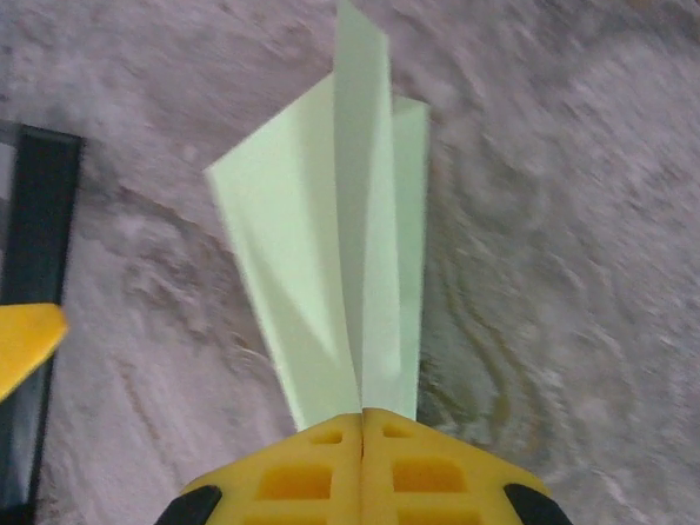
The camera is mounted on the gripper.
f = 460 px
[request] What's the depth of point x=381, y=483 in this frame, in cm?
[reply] approximately 6.4 cm
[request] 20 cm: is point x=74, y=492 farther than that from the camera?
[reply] yes
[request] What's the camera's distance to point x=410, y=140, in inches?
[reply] approximately 6.6 in
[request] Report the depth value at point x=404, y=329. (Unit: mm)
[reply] approximately 163 mm
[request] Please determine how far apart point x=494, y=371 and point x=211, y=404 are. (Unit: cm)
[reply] approximately 16.3 cm
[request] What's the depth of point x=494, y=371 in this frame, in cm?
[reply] approximately 15.2 cm
